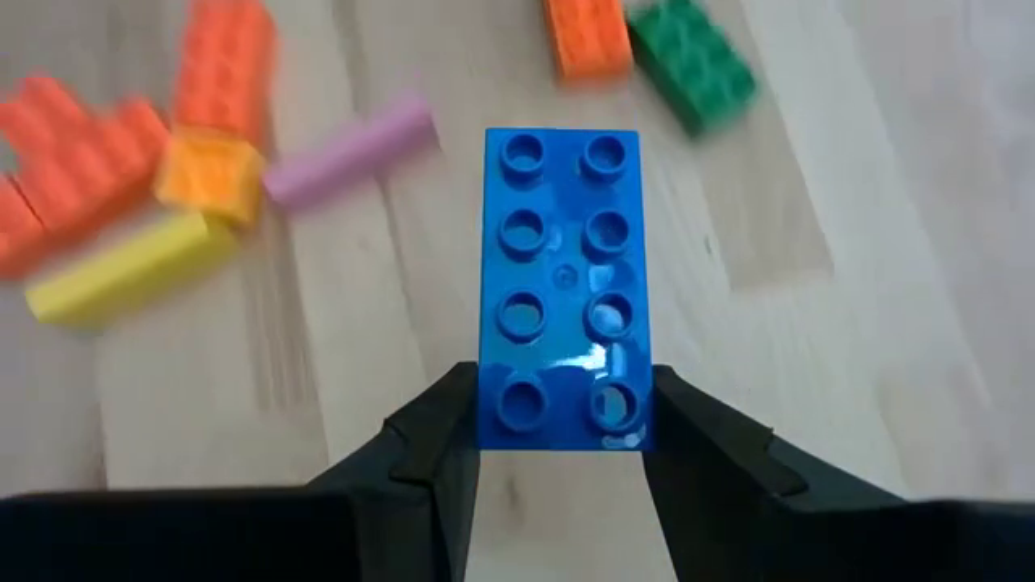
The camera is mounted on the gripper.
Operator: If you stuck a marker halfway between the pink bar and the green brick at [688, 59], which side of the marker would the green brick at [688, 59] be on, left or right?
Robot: Right.
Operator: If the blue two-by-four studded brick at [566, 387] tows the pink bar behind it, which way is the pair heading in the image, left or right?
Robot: Right.
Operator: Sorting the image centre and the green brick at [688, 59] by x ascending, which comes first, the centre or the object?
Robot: The centre.
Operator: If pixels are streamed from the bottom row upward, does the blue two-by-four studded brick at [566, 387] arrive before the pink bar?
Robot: Yes.
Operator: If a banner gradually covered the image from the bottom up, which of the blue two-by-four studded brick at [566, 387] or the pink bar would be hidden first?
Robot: The blue two-by-four studded brick.
